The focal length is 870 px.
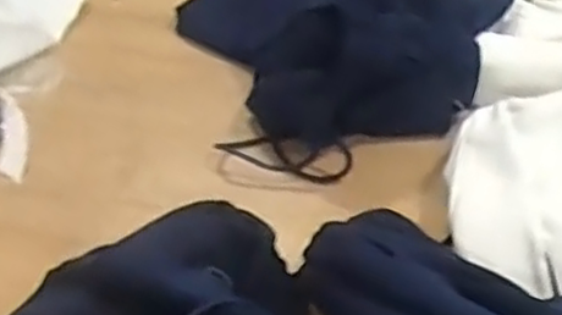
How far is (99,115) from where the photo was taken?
774 mm

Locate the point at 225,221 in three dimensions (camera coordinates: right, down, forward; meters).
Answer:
(-0.036, 0.042, 0.578)

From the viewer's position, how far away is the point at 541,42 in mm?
747

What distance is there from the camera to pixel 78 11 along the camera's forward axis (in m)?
0.91

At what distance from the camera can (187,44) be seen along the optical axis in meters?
0.84

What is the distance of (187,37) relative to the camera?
0.85 meters

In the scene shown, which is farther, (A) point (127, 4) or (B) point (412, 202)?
(A) point (127, 4)

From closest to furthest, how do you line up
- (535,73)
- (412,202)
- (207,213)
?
1. (207,213)
2. (412,202)
3. (535,73)

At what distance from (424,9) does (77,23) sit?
1.196ft

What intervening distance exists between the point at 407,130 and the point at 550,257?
0.20 meters

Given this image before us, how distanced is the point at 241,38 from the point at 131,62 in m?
0.11

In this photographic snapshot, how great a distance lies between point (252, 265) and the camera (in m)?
0.57

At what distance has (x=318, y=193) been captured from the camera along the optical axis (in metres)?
0.67

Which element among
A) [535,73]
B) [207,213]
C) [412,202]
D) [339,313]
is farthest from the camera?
[535,73]

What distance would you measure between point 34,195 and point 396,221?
11.72 inches

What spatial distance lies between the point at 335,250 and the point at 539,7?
36.9 centimetres

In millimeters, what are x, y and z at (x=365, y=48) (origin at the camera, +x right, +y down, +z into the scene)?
(65, -83, 656)

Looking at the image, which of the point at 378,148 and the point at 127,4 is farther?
the point at 127,4

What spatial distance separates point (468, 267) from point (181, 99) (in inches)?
14.25

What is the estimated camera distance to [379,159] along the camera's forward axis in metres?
0.70

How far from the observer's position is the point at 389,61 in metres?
0.66

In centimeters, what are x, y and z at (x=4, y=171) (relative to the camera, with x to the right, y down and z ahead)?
(-22.3, 1.1, 72.5)

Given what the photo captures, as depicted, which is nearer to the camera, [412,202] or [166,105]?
[412,202]
